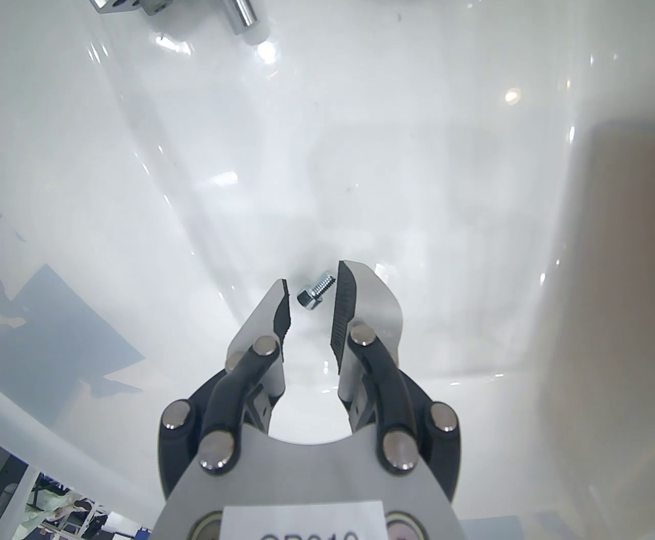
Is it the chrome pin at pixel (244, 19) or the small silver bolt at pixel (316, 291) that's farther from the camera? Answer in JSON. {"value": "small silver bolt"}
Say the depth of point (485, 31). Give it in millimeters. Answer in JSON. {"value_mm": 74}
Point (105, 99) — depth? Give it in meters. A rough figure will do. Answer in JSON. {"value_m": 0.10}
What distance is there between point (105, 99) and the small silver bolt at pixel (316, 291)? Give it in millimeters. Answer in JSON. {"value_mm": 135}
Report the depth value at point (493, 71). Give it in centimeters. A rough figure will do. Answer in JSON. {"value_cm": 8}
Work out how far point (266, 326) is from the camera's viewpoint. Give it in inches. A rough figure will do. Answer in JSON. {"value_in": 4}
